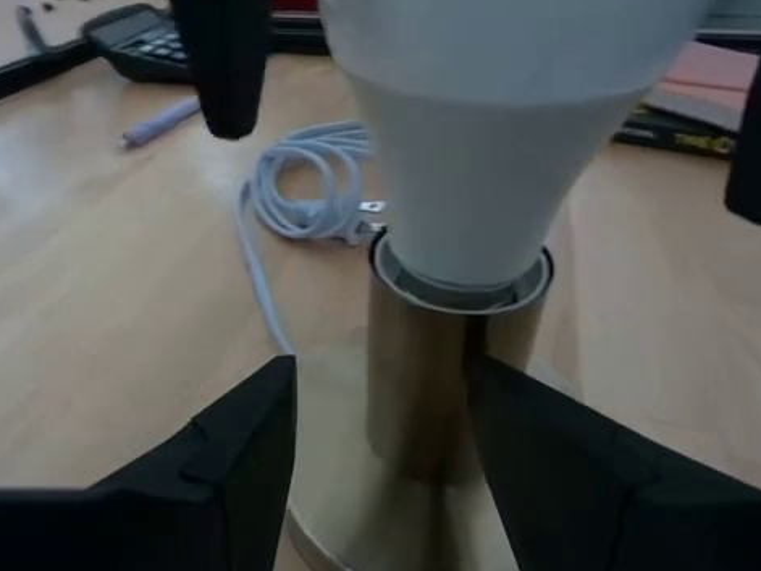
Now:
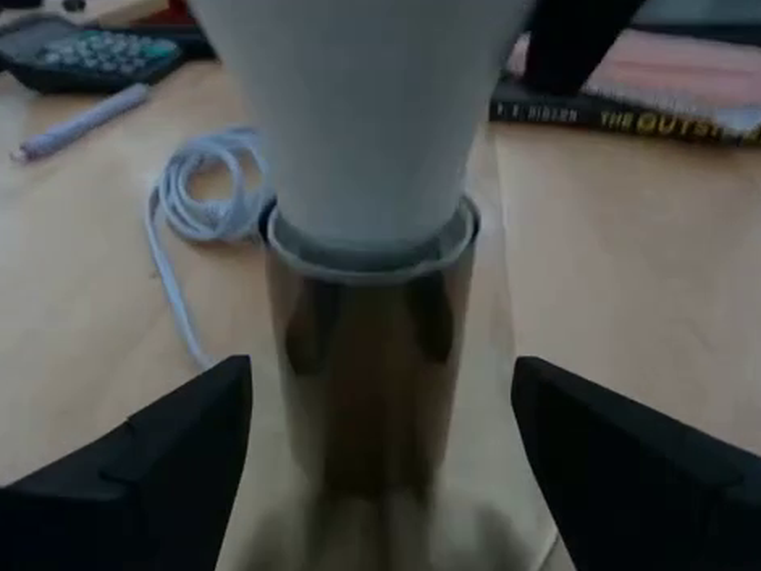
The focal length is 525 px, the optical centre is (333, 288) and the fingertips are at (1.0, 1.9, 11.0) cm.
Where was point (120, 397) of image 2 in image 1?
[214, 381]
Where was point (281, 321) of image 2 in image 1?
[376, 332]
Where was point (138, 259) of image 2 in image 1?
[228, 249]
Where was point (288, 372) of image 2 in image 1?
[374, 373]
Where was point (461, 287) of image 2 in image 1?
[532, 320]
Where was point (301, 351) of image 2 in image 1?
[388, 359]
